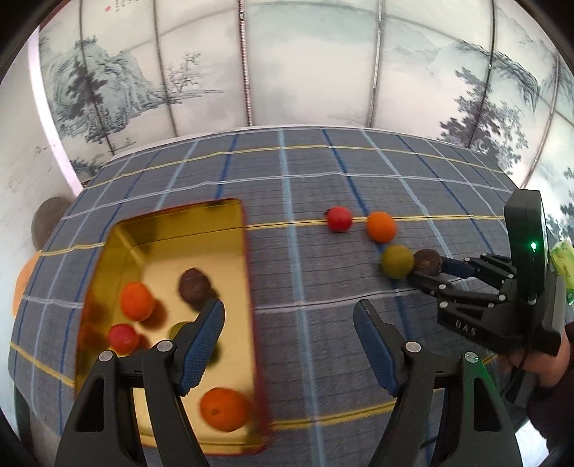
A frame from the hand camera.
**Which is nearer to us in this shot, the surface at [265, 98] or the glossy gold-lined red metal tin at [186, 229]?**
the glossy gold-lined red metal tin at [186, 229]

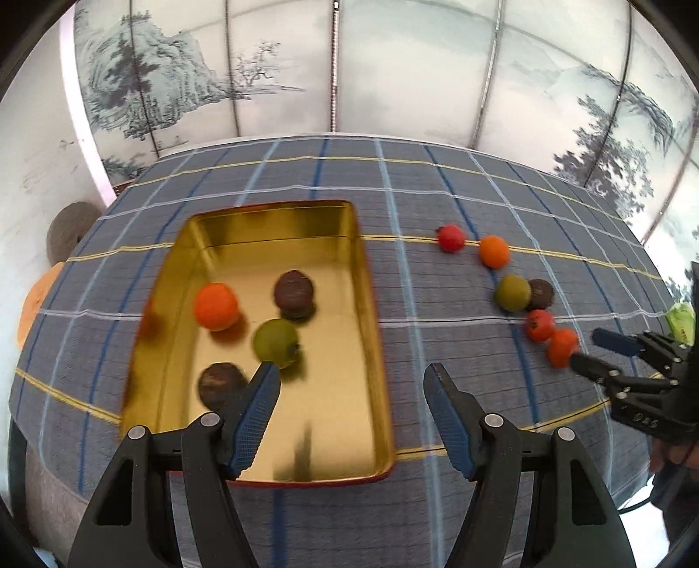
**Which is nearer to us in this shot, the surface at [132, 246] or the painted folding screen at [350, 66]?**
the surface at [132, 246]

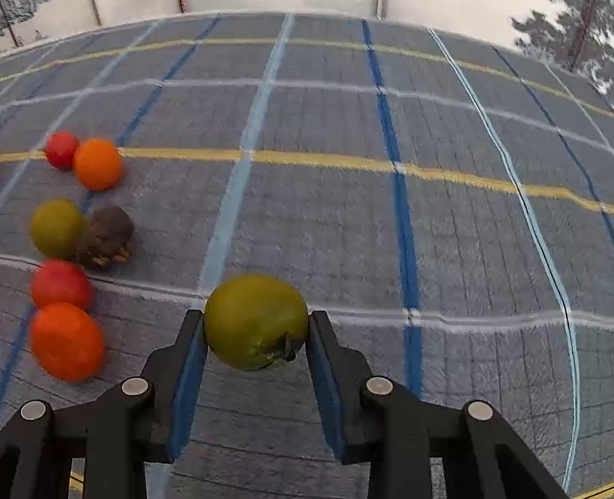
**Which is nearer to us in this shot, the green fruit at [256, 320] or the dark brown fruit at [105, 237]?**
the green fruit

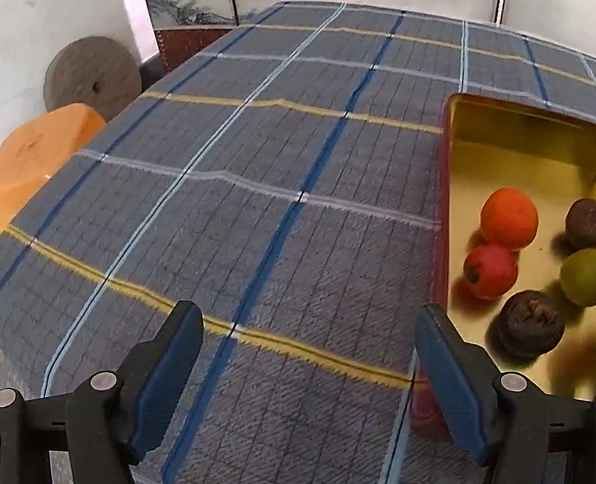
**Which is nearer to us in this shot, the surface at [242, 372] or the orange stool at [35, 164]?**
the surface at [242, 372]

